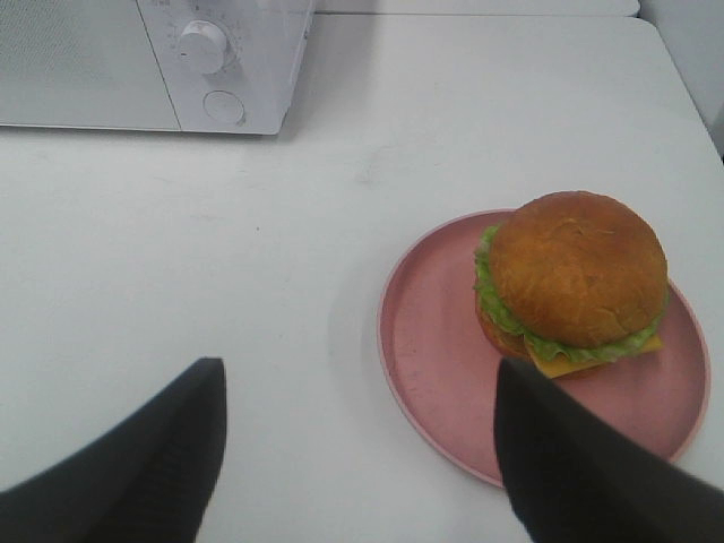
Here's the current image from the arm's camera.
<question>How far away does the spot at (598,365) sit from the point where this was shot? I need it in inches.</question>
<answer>The spot at (598,365) sits about 14.2 in away.</answer>
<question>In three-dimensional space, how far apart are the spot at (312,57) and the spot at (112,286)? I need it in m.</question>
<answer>Estimated: 0.337 m.</answer>
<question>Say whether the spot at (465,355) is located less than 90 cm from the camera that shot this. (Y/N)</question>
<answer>Y.</answer>
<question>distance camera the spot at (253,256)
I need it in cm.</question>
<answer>That's 44.6 cm.</answer>
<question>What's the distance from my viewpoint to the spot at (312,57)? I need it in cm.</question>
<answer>About 62.4 cm from the camera.</answer>
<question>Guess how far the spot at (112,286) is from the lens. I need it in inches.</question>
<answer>17.0 in from the camera.</answer>
